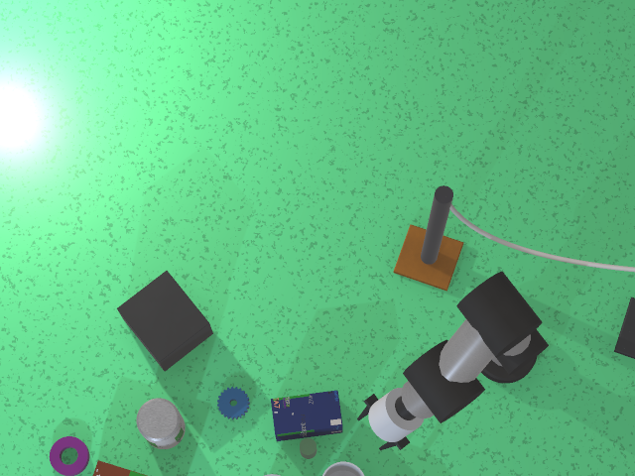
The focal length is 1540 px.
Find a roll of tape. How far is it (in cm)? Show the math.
Location: (61, 448)
Edges: (50, 456), (88, 456)
Span in pixels = 88 - 50 = 38 px
True span ≈ 6.8 cm
Depth = focal length · true span / span in pixels = 1540 · 6.8 / 38 = 275.6 cm
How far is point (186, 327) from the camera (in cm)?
268.0
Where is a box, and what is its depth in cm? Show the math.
Location: (307, 416)
Edges: (273, 420), (340, 411)
Span in pixels = √((340 - 273)² + (420 - 411)²) = 68 px
True span ≈ 11.6 cm
Depth = focal length · true span / span in pixels = 1540 · 11.6 / 68 = 262.7 cm
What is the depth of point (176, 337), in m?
2.675
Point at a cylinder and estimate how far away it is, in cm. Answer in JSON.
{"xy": [308, 448], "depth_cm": 265.9}
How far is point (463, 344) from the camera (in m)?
2.239
